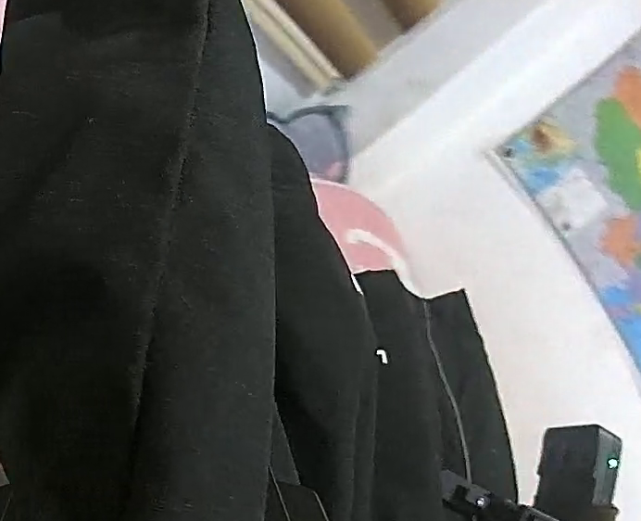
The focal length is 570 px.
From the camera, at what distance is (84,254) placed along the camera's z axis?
0.268ft

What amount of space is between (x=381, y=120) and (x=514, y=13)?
427mm

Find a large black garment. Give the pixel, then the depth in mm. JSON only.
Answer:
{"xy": [127, 247], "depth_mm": 83}

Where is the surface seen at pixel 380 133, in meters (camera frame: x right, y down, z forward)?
(0.145, -0.284, 1.297)

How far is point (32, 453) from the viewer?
0.07 meters

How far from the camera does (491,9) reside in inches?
48.82

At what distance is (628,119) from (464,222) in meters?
0.50

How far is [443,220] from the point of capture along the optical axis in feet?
4.50

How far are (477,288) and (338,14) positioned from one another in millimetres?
667

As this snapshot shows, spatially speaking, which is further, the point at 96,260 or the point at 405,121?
the point at 405,121

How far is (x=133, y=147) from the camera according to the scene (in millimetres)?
92

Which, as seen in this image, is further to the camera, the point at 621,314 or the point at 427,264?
the point at 427,264

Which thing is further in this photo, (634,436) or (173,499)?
(634,436)

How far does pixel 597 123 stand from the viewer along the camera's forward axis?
125.8 cm

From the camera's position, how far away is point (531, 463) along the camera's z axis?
1.13 meters

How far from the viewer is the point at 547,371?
1173 millimetres

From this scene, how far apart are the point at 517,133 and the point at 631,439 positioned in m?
0.74

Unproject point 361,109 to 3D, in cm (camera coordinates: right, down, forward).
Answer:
(10.7, -34.5, 131.8)
